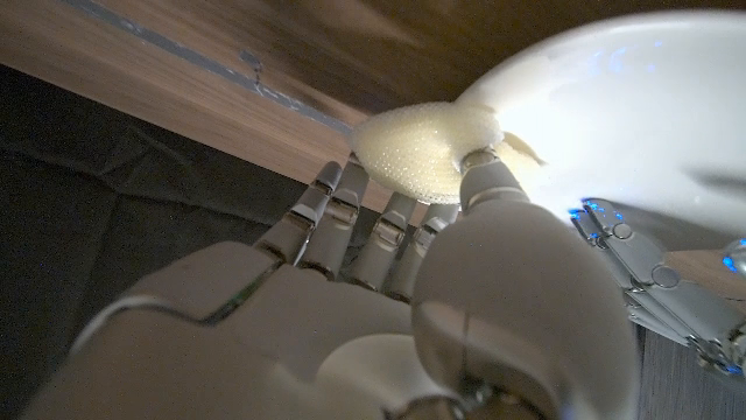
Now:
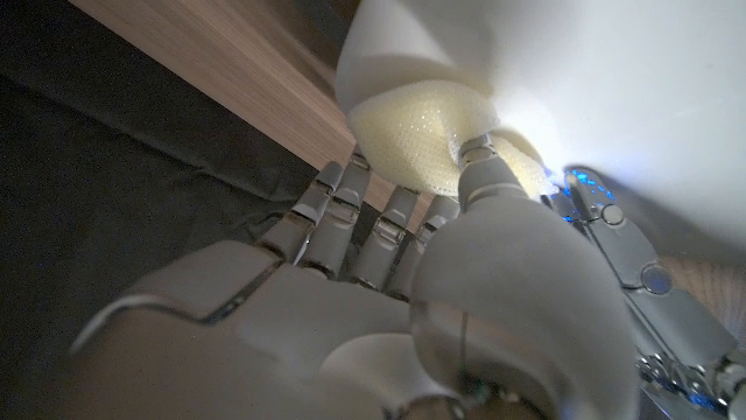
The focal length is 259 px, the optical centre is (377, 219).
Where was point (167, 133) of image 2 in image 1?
hidden
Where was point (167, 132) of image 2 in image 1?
hidden
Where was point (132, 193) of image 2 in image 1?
hidden
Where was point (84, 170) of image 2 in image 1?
hidden
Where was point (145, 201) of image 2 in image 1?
hidden
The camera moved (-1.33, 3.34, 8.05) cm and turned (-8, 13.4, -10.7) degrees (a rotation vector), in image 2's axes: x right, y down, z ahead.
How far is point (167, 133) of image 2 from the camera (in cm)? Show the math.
In image 1: hidden, so can't triangulate
Depth ≈ 26.7 cm
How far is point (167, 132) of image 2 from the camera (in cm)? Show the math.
In image 1: hidden, so can't triangulate
Depth ≈ 26.7 cm
